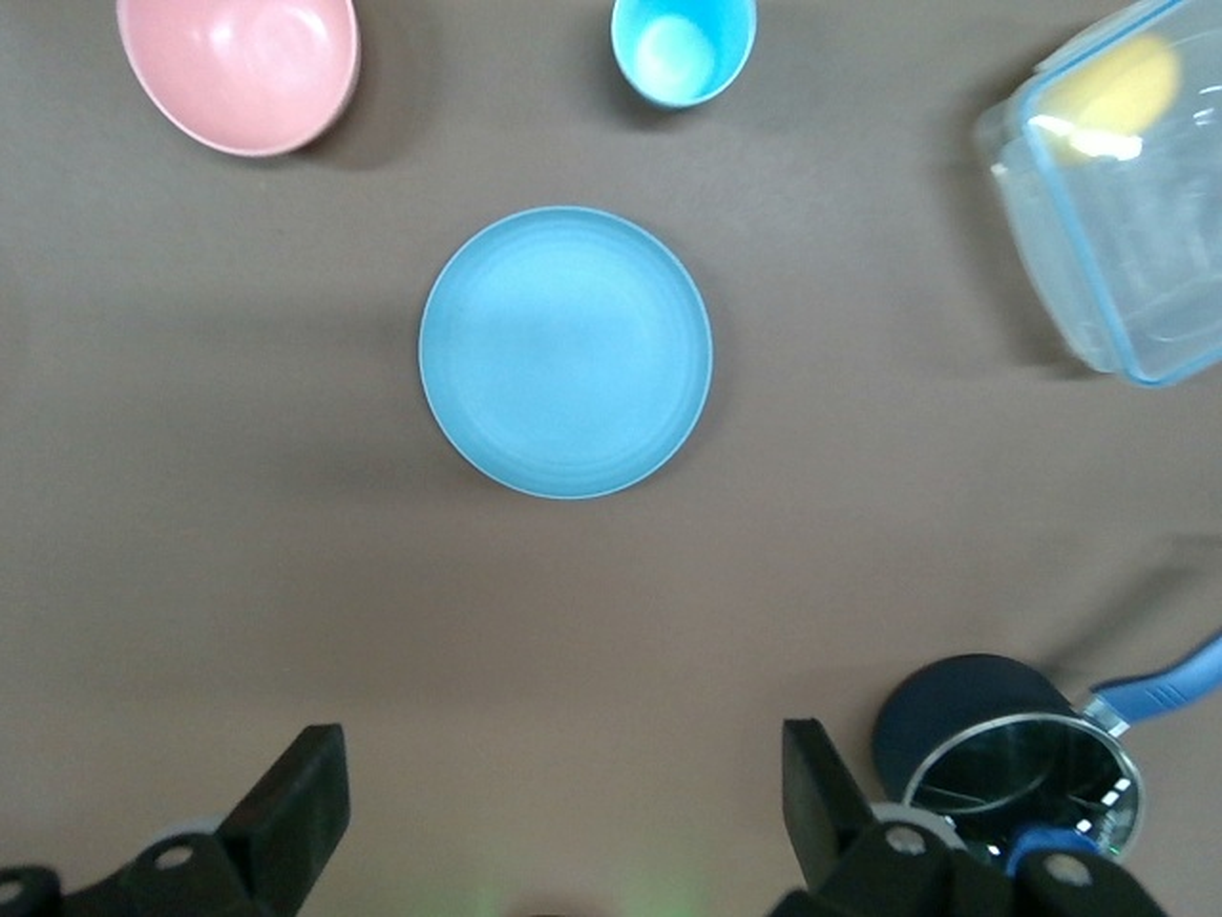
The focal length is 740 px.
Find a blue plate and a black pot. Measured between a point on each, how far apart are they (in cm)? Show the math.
Blue plate: at (566, 350), depth ≈ 52.3 cm
Black pot: at (1001, 755), depth ≈ 55.2 cm
Difference in the image plane ≈ 44.3 cm
Depth difference = 55.2 - 52.3 = 2.9 cm
Straight-line distance = √(difference in the image plane² + depth difference²) = √(44.3² + 2.9²) = 44.4 cm
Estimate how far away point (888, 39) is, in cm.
46.6
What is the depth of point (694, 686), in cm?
60.0
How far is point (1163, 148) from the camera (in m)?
0.44
